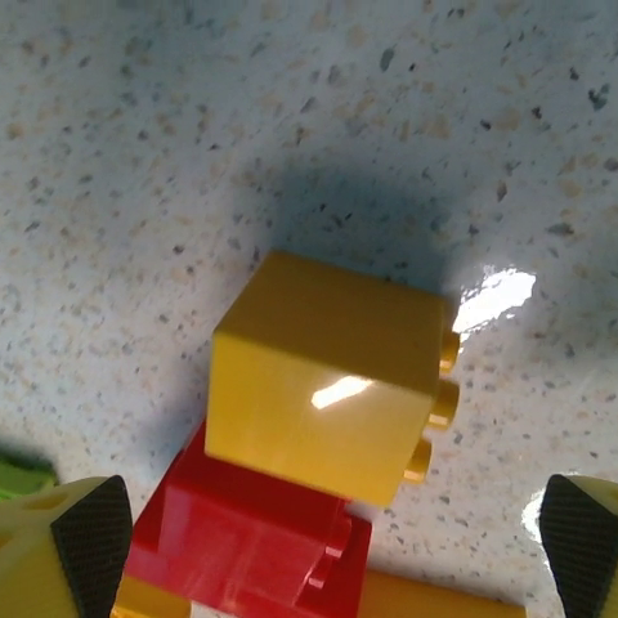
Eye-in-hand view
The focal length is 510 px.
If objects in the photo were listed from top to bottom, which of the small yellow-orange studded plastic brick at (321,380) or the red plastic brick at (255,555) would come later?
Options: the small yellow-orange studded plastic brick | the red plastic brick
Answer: the red plastic brick
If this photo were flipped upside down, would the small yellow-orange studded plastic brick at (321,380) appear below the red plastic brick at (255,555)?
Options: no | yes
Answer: yes
